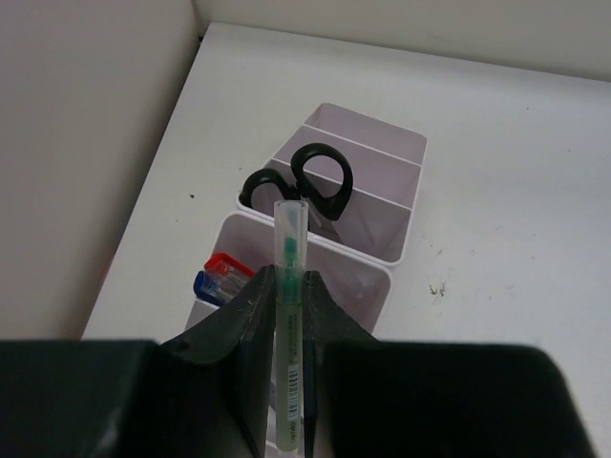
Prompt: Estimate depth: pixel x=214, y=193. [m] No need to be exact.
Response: 0.35

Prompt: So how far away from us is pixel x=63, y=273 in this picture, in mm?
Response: 283

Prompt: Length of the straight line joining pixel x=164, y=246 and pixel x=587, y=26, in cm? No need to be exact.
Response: 47

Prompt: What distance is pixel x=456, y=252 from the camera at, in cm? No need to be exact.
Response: 33

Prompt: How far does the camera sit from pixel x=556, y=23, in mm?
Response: 379

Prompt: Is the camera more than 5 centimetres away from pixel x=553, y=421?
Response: no

